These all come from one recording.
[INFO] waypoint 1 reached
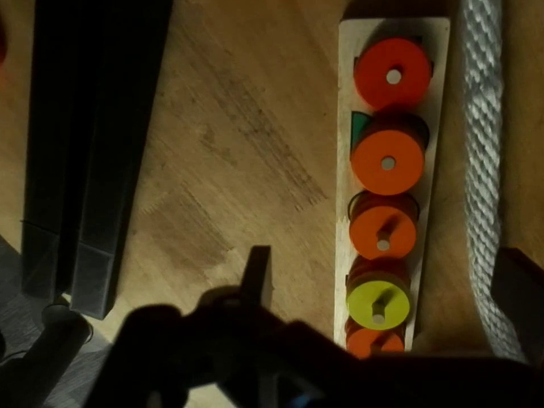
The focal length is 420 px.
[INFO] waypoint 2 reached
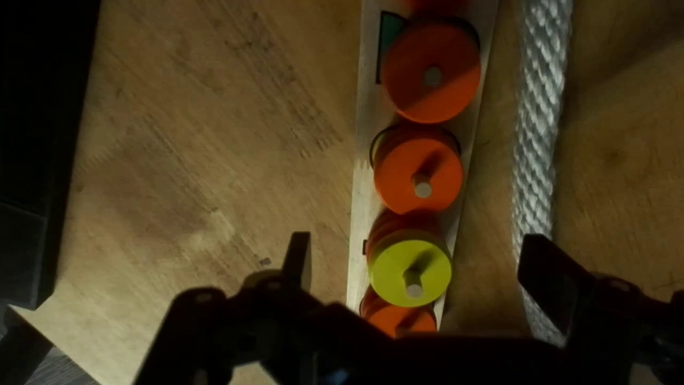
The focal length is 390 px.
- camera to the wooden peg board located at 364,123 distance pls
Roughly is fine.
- Approximately 177 mm.
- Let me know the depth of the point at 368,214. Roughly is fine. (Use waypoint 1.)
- Approximately 217 mm.
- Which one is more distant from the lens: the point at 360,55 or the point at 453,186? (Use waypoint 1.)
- The point at 453,186.
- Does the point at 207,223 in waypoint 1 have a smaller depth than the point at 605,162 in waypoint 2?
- No.
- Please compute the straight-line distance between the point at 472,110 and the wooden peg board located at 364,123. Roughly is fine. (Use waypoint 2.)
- Approximately 47 mm.
